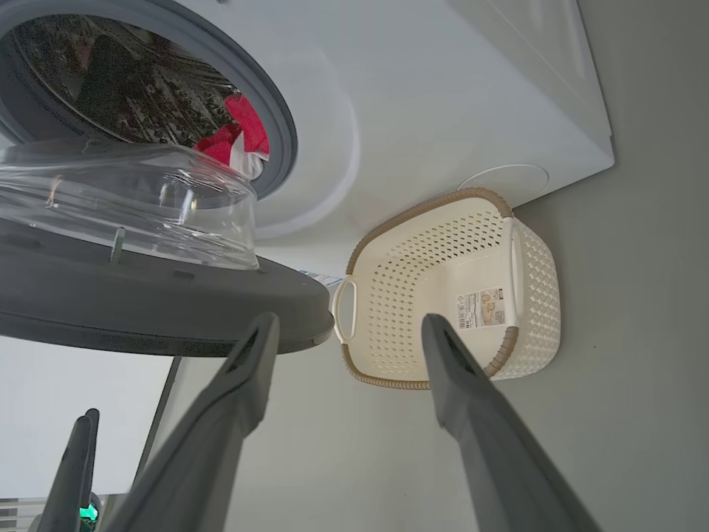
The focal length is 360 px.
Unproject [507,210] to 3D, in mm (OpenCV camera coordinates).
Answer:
(159, -57, 393)

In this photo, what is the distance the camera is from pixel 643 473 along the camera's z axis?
355 millimetres

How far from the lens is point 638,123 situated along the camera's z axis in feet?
1.473

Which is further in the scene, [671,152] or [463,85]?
[671,152]

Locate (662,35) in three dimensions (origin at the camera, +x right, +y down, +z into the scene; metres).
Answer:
(0.367, -0.275, 0.449)

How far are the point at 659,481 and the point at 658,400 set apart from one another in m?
0.078

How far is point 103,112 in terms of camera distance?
525 mm

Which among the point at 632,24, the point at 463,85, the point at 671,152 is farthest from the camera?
the point at 632,24

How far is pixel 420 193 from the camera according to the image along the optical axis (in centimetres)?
48.6

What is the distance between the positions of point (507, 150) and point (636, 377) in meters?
0.280

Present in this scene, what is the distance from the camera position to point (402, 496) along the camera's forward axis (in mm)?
573

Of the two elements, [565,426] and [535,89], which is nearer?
[535,89]

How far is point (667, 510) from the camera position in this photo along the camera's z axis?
33.0cm

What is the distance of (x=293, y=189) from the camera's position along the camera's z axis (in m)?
0.509

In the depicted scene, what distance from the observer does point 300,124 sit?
396mm

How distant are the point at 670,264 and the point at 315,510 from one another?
753mm

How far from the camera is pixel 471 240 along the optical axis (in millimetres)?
554

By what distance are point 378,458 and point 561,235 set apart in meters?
0.477

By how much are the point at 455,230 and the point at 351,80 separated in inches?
11.09

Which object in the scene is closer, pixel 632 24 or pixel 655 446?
pixel 655 446

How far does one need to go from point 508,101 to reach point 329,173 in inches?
8.51

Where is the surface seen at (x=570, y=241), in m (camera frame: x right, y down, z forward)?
(0.276, -0.030, 0.479)

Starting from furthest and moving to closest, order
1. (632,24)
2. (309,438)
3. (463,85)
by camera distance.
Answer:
(309,438), (632,24), (463,85)
